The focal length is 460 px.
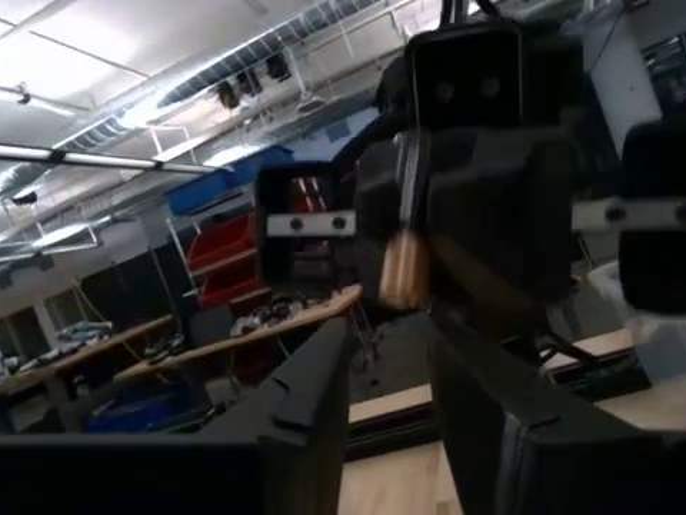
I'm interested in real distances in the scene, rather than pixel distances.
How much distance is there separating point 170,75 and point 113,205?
1477 mm

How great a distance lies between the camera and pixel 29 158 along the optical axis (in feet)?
9.857

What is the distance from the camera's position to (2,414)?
287.6 cm

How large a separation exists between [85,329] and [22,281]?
61.55 inches

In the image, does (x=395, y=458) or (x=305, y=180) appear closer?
(x=305, y=180)

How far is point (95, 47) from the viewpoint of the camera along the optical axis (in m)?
3.368

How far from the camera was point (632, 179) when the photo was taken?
15.5cm

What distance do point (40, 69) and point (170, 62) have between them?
940mm

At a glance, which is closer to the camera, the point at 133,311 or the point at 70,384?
the point at 70,384

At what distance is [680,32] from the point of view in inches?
151.31

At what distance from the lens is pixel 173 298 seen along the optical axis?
3.911 m

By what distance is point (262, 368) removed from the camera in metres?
3.167

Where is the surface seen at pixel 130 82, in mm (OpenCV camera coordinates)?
(-1781, -1469, 3869)

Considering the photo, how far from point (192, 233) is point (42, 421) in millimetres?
1625

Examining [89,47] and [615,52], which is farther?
[615,52]

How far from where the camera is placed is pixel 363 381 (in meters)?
3.076

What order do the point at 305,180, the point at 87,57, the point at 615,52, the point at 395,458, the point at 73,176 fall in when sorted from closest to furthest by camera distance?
the point at 305,180
the point at 395,458
the point at 87,57
the point at 615,52
the point at 73,176

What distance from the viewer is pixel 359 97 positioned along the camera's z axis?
4.210 meters

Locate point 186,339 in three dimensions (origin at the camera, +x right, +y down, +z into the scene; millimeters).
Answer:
(-965, 508, 2846)

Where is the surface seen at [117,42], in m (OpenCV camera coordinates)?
(-1.655, -1.582, 3.387)

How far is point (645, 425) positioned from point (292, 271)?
0.412 metres

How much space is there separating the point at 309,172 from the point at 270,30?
3769 mm

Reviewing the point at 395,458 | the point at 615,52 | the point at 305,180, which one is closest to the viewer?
the point at 305,180
